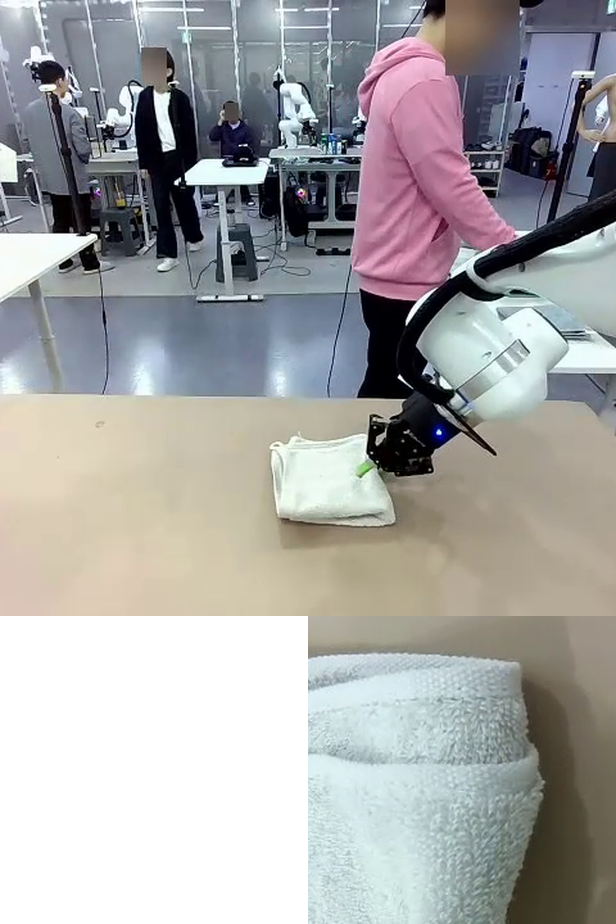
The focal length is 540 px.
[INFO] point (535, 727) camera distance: 13.2 centimetres
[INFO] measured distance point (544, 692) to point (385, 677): 4.2 centimetres
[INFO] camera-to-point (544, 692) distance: 12.9 centimetres
